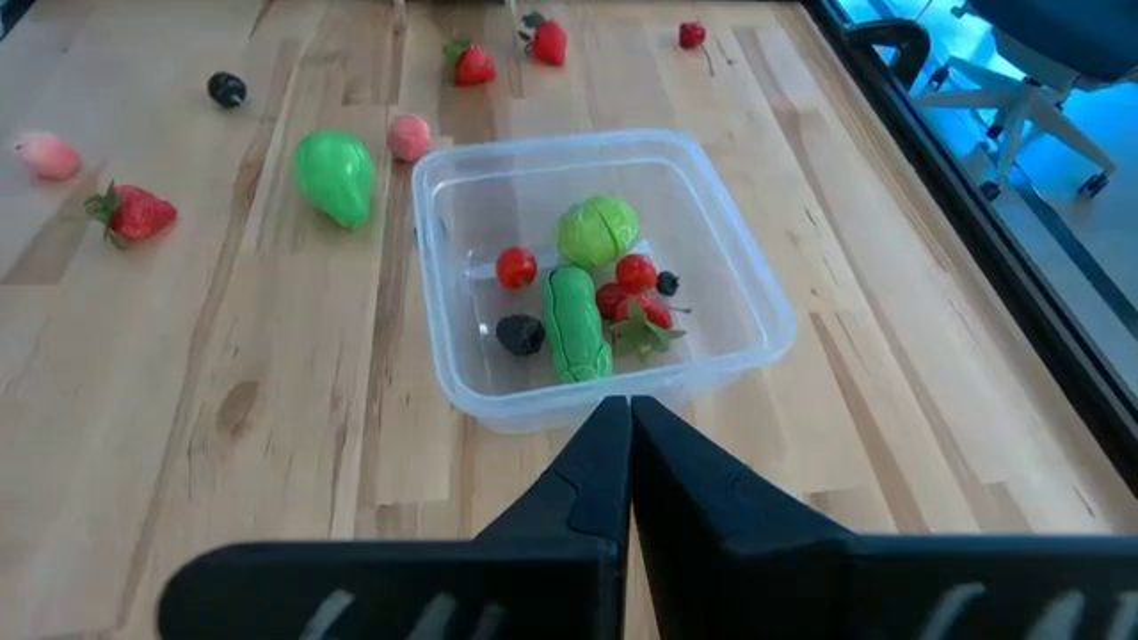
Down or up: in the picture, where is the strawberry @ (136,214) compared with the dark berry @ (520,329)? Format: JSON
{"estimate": "up"}
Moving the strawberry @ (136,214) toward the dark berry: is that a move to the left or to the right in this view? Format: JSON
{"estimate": "right"}
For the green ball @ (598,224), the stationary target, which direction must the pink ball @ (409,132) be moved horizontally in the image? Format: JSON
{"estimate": "right"}
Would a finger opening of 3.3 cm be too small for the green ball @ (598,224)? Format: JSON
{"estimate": true}
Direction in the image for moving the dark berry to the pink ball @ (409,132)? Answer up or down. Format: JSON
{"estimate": "up"}
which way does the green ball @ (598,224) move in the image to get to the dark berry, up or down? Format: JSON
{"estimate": "down"}
